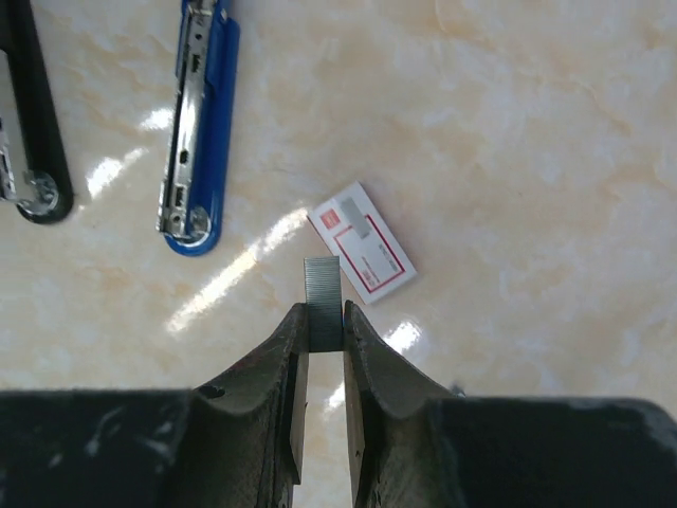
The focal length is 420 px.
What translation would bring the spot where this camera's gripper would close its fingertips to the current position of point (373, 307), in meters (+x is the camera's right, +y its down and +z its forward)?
(0.027, 0.013, 0.126)

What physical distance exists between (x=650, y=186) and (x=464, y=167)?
4.71 inches

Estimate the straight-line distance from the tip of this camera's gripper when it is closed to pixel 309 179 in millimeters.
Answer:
142

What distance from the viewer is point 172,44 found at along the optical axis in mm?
268

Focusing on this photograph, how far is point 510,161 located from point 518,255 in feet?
0.20

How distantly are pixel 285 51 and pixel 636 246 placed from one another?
0.26 meters

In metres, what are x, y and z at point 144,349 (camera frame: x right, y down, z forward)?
(-0.133, 0.063, 0.282)

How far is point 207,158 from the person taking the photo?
261 millimetres

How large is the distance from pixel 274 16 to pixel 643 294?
0.987ft

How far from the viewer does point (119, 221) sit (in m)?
0.28

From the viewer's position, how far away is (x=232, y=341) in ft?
0.92

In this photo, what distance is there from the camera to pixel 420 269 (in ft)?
0.89

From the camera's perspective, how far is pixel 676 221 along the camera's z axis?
0.27m

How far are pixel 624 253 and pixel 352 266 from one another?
0.583 ft

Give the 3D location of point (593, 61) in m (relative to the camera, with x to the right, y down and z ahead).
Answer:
(0.162, -0.124, 0.260)

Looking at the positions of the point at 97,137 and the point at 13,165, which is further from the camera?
the point at 97,137

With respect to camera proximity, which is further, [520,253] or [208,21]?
[520,253]

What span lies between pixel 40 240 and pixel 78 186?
4.6 cm

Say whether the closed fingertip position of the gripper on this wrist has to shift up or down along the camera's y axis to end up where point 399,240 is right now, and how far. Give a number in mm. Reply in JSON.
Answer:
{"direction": "up", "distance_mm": 31}

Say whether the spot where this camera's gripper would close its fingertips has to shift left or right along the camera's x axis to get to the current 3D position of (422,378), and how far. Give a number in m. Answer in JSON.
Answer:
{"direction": "right", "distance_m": 0.021}

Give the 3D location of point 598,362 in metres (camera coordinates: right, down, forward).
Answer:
(0.172, 0.070, 0.272)

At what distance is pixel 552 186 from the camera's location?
266 millimetres

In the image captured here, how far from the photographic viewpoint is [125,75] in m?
0.27

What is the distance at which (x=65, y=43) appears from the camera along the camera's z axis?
0.27m
